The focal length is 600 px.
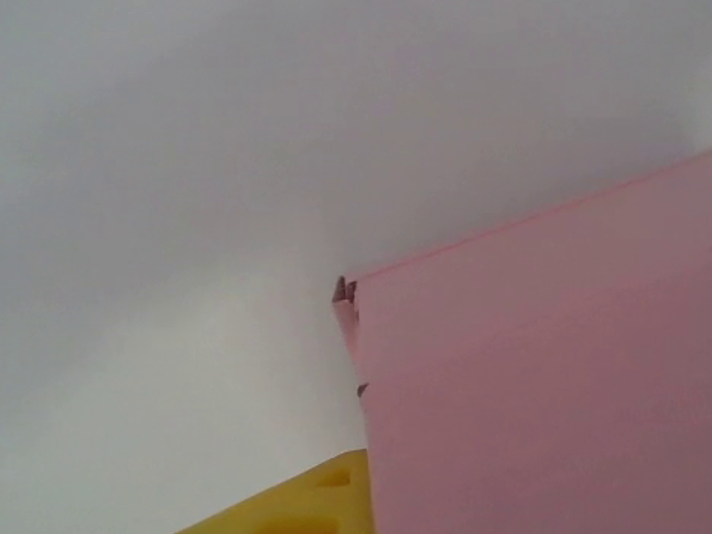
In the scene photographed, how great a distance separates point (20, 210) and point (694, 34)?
28.4 centimetres

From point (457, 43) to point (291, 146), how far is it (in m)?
0.08

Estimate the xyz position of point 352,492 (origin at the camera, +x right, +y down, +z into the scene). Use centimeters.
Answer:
(0.0, 3.0, 7.8)

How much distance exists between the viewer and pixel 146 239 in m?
0.24

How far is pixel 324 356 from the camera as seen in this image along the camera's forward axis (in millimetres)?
233

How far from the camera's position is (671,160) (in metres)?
0.23

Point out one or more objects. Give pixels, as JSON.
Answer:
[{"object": "paper box", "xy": [615, 416]}]

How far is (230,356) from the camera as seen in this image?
0.23 meters

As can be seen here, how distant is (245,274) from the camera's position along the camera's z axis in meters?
0.24

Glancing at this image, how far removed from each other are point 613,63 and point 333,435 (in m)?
0.18

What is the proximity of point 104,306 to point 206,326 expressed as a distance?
42 mm

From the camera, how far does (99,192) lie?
0.24 meters

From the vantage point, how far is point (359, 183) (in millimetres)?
238

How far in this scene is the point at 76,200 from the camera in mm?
245

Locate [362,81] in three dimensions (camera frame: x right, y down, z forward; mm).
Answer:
(3, -76, 243)
